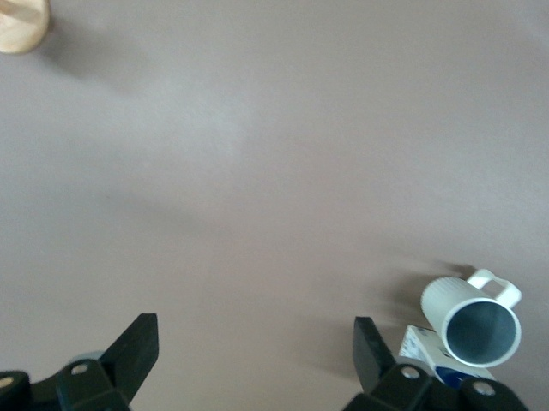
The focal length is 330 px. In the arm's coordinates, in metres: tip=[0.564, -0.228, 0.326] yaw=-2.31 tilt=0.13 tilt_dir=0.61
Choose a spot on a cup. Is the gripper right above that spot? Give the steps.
Cup: pixel (472, 322)
Spot straight below the gripper: (298, 237)
Offset right in the picture: about 0.234 m
Offset up in the picture: about -0.111 m
Picture right, in the arm's axes = (cos(yaw), sin(yaw)) = (cos(-2.31), sin(-2.31)) = (-0.674, -0.739)
Picture up, in the arm's axes = (-sin(yaw), cos(yaw)) = (0.739, -0.674)
Move = offset right * picture right + offset up * picture up = 0.234 * (-0.674, -0.739) + (-0.111) * (0.739, -0.674) = (-0.240, -0.098) m
New position = tip + move = (0.564, -0.228) + (-0.240, -0.098) = (0.324, -0.326) m
Length of the move = sqrt((-0.240)^2 + (-0.098)^2) = 0.259 m
Lined up (within 0.02 m)? 0.259 >= 0.02, so no
